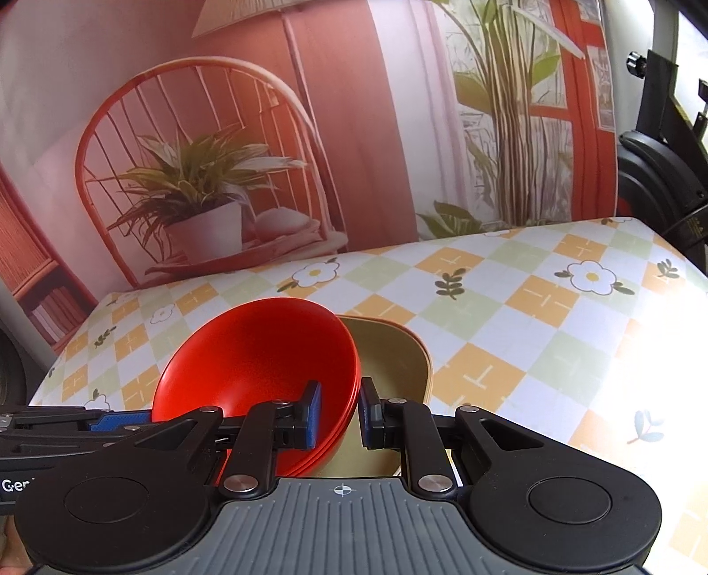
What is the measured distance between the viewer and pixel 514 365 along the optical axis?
0.726ft

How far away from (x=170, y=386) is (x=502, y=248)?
34.6cm

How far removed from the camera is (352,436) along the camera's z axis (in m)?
0.208

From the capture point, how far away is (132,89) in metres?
0.319

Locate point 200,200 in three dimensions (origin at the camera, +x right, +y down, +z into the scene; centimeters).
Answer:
(-21.9, -17.1, 47.3)

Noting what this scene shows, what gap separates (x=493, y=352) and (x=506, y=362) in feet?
0.047

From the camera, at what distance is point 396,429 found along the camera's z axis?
9.4cm

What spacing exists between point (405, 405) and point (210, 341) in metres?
0.126

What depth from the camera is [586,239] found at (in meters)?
0.308

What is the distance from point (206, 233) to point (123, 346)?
0.232 meters

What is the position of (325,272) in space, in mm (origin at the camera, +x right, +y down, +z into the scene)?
(-15, -42, 388)

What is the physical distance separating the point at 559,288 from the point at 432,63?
1.095 ft

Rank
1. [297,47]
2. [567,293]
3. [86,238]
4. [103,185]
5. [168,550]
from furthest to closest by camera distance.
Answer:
[86,238], [103,185], [297,47], [567,293], [168,550]

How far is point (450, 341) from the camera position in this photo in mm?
258

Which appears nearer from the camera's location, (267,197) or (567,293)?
(567,293)

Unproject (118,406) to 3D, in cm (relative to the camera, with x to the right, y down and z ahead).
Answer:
(-24.2, 10.9, 29.5)

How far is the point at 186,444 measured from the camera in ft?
0.226

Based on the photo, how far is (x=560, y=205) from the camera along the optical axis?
45.1 centimetres

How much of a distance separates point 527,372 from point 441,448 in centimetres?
18.4

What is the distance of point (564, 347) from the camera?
21.6 centimetres

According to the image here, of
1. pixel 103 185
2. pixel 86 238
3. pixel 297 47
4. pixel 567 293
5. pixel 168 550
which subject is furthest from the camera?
pixel 86 238

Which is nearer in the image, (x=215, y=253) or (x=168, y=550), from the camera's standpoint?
(x=168, y=550)

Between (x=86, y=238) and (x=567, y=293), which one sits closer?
(x=567, y=293)
